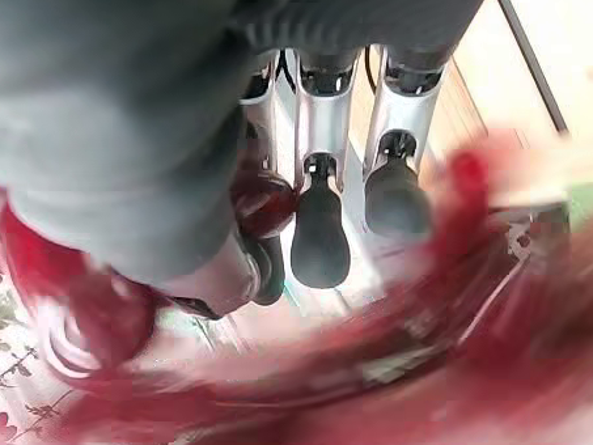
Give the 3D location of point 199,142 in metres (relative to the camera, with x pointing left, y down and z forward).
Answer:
(0.015, -0.013, 0.065)

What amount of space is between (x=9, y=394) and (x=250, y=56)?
64.0cm

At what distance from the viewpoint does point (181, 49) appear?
5.5 centimetres

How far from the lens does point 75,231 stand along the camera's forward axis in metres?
0.073

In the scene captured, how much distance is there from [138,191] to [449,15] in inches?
2.46

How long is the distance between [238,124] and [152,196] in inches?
0.78

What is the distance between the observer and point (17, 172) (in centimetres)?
6.1

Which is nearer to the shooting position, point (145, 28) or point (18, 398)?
point (145, 28)

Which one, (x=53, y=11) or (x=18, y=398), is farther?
(x=18, y=398)

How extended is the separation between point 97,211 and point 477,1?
0.076 metres

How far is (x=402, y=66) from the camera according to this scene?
0.396 ft

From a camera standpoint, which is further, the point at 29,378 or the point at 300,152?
the point at 29,378

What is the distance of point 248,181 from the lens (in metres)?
0.131

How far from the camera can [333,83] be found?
0.137 metres

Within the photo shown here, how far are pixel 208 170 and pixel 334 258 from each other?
71mm

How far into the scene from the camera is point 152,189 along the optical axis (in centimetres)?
6.7

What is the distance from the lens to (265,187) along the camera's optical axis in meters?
0.133

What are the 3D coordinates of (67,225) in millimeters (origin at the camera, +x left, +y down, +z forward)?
(41, 1, 72)

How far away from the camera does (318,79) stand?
5.36 inches

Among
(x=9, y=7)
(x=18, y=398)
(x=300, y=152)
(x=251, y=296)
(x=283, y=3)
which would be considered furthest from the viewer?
(x=18, y=398)

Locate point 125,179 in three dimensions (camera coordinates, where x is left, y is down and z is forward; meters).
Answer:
(0.027, -0.007, 0.064)

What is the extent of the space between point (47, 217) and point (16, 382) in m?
0.604

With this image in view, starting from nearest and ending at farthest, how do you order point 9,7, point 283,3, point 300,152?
point 9,7
point 283,3
point 300,152
